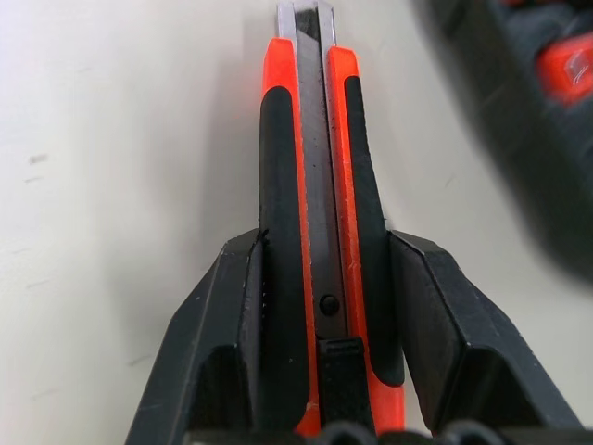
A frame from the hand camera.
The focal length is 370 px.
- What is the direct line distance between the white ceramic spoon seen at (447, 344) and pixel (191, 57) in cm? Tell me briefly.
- I can't see the white ceramic spoon here.
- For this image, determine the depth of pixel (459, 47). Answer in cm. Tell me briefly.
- It's roughly 11.8 centimeters from the lens.
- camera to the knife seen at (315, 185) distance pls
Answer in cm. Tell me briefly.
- About 9.4 centimeters.
